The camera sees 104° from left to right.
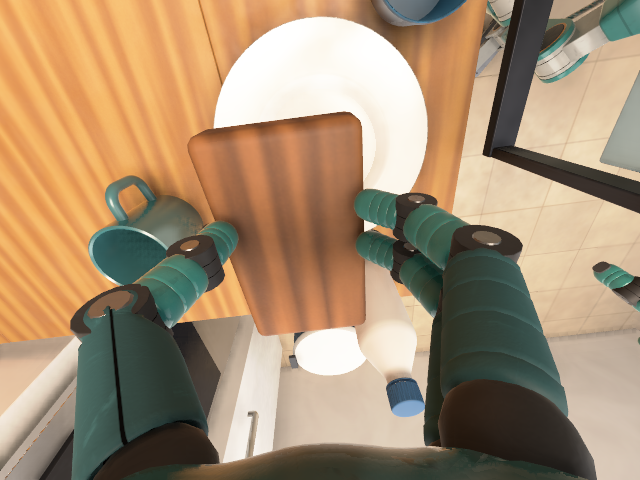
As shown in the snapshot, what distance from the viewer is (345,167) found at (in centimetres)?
11.7

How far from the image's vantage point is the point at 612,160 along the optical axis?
19.1 cm

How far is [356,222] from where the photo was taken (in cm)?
13.4

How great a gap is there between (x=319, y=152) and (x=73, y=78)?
331 millimetres

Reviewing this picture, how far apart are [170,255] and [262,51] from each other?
0.798 ft

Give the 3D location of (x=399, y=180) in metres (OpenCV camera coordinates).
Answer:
(0.102, -0.076, 0.322)

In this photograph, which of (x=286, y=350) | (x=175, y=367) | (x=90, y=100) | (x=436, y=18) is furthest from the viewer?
(x=286, y=350)

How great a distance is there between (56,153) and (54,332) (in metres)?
0.360

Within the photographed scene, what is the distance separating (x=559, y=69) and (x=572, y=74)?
643mm

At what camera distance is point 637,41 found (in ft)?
3.317

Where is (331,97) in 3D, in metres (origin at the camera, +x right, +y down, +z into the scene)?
(0.013, -0.159, 0.281)

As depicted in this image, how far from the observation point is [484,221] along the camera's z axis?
1415mm

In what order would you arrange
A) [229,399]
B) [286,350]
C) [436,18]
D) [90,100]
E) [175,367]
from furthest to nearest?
[286,350] > [229,399] > [90,100] > [436,18] > [175,367]

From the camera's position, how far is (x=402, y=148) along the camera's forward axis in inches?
11.88

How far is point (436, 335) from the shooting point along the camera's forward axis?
0.257 ft

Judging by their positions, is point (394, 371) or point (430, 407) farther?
point (394, 371)

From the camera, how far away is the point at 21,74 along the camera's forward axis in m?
0.263

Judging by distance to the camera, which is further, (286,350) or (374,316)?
(286,350)

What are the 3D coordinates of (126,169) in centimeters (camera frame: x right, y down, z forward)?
(-24.4, -8.9, 31.7)

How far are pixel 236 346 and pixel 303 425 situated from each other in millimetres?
883

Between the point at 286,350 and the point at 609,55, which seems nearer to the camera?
the point at 609,55

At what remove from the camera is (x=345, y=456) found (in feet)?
0.106

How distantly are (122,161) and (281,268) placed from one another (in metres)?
0.299
